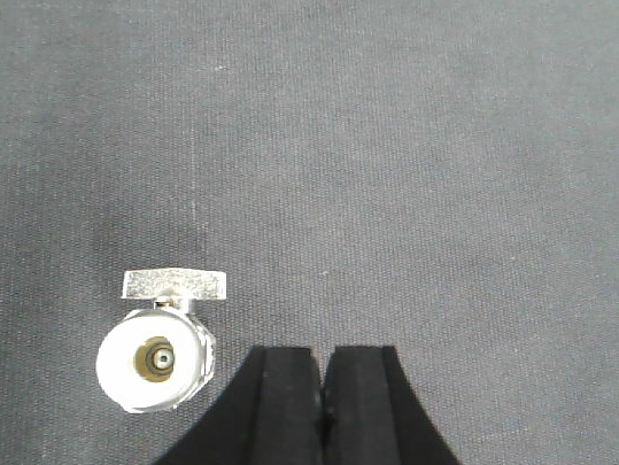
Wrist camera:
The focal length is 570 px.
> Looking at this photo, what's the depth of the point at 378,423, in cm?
8.4cm
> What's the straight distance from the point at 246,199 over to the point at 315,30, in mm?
112mm
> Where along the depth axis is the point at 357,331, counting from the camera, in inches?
11.6in
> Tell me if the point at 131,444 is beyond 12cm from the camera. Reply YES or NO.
YES
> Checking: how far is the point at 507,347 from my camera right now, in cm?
29.3cm
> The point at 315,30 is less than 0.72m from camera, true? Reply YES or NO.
YES
